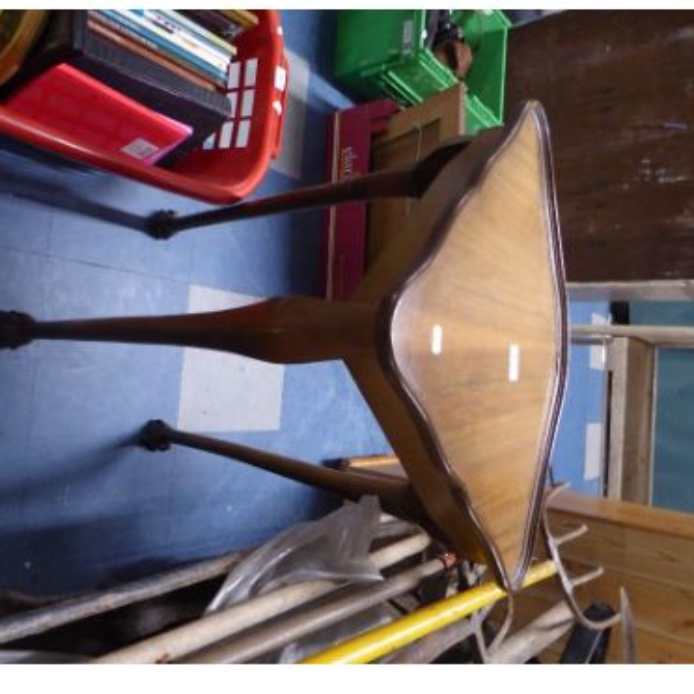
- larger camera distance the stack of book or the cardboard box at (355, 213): cardboard box
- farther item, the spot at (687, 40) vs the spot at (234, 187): spot at (687, 40)
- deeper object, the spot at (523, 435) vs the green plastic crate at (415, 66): green plastic crate at (415, 66)
